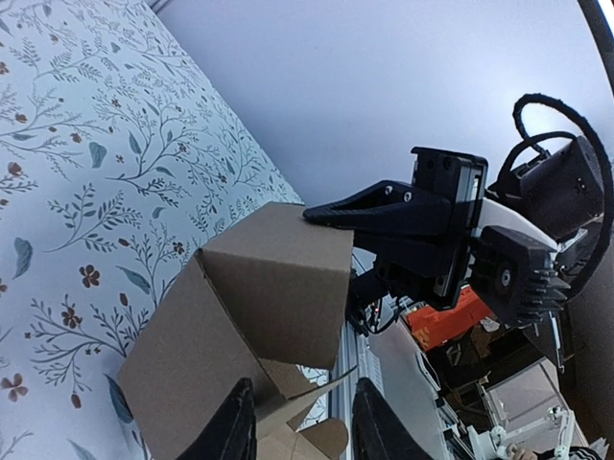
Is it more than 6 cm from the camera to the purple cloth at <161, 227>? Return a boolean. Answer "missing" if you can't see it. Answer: missing
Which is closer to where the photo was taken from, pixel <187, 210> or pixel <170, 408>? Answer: Pixel <170, 408>
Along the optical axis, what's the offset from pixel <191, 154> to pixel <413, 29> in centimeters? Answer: 21.1 cm
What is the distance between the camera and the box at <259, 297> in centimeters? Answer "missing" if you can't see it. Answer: 11.8 cm
